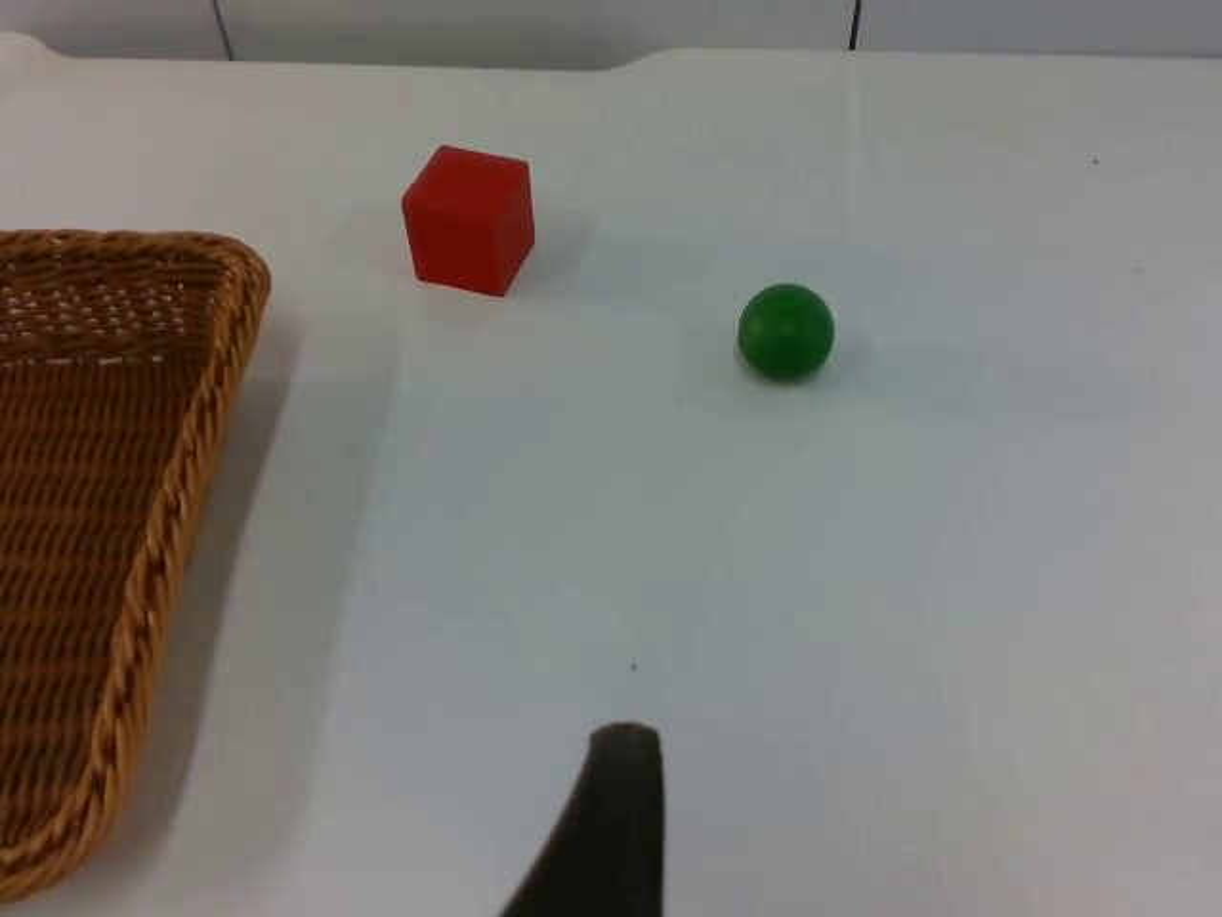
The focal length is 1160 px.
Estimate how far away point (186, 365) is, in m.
0.54
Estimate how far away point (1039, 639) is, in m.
0.44
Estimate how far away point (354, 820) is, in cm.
40.3
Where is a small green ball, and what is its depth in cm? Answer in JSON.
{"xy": [783, 333], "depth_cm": 51.4}
